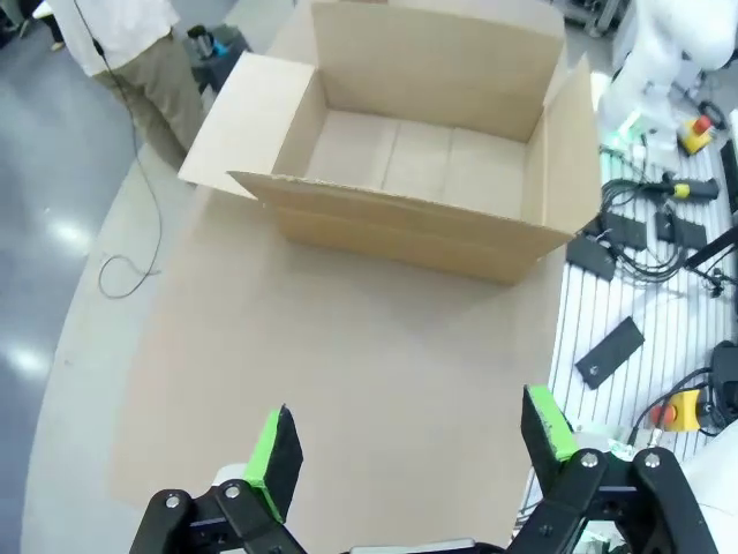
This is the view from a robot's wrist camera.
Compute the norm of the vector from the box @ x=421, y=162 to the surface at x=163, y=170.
approx. 153.7cm
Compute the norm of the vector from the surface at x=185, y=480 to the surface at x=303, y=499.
approx. 17.5cm
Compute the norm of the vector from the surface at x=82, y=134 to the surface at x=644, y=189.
approx. 256.1cm
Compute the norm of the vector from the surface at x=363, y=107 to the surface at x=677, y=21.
approx. 58.6cm
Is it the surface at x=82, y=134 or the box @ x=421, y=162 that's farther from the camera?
the surface at x=82, y=134
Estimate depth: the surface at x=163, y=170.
approx. 173.3cm
